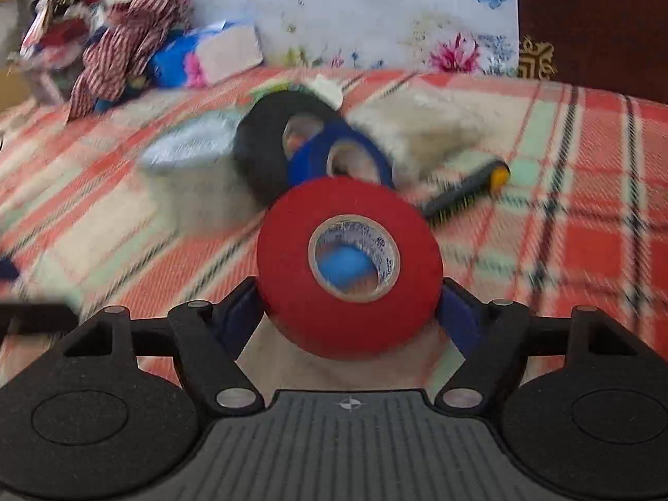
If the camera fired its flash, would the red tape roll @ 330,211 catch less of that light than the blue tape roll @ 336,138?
no
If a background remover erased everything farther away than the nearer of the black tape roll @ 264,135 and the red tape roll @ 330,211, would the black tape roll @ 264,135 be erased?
yes
